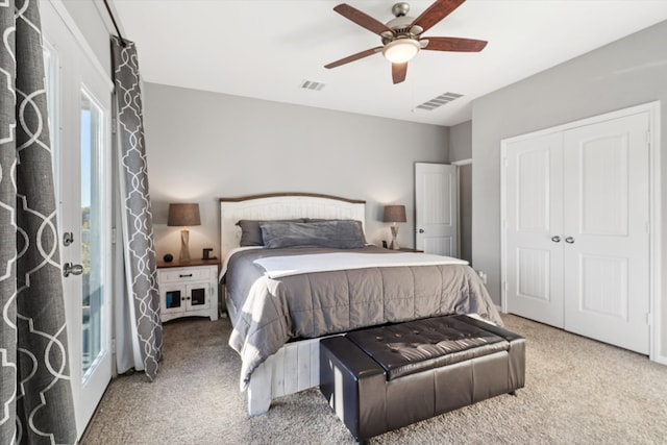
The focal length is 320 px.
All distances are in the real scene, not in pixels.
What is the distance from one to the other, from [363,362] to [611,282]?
258cm

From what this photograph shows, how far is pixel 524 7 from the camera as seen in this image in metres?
2.26

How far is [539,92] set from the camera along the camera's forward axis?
10.9ft

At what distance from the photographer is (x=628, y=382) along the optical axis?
7.09ft

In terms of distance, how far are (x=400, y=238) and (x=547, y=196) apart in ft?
6.76

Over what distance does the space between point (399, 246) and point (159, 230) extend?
127 inches

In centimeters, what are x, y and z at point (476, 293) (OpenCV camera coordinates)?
(108, 53, 239)

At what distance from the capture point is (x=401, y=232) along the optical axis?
491cm

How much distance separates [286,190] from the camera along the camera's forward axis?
4188mm

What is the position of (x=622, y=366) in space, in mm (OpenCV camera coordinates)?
(2195, 1091, 2408)

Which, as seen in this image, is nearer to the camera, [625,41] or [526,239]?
[625,41]

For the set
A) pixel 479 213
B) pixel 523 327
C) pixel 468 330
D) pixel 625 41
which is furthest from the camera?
pixel 479 213

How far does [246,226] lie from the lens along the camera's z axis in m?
3.66

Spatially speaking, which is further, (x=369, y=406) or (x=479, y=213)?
(x=479, y=213)

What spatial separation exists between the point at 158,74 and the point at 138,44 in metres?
0.61

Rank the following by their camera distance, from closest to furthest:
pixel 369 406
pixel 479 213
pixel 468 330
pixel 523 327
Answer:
pixel 369 406, pixel 468 330, pixel 523 327, pixel 479 213

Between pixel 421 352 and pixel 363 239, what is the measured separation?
89.5 inches

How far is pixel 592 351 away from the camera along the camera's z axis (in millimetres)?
2660

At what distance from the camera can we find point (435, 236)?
5.09m

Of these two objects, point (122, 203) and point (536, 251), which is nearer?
point (122, 203)

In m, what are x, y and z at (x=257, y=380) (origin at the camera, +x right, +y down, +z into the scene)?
(-0.43, 0.90, 1.80)

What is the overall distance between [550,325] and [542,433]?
6.46ft

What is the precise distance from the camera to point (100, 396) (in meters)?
1.92
